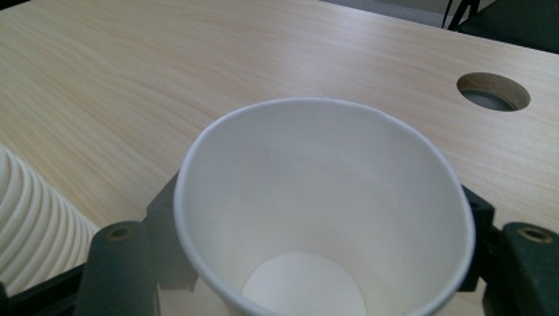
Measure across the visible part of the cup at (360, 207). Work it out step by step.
True size ≈ 7.1 cm
Edge pixels: (174, 207), (468, 207)
Size in the image = 468 − 174 = 294 px
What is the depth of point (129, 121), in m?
0.214
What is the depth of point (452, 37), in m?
0.276
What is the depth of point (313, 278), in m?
0.118
